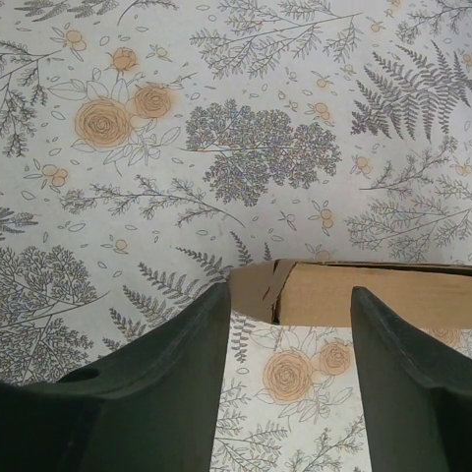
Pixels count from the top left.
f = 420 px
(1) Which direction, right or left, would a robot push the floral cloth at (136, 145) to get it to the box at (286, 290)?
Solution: Right
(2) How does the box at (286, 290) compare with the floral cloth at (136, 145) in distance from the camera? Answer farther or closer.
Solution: Closer
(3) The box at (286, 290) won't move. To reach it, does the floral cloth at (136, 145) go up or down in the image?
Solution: Down
